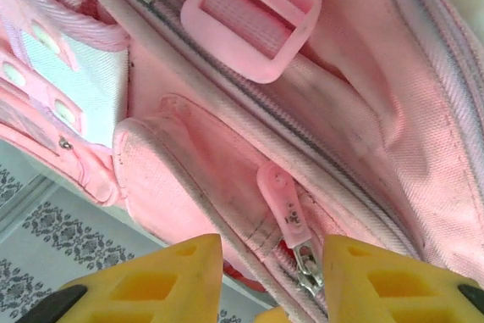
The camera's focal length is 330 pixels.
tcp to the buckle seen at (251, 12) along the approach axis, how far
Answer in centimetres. 4 centimetres
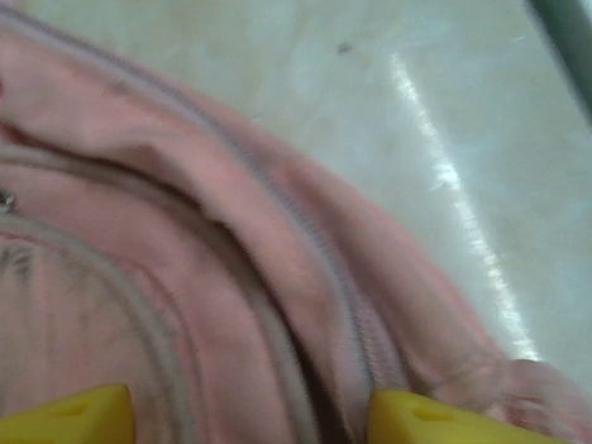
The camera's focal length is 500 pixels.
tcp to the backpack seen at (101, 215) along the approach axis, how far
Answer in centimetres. 5 centimetres
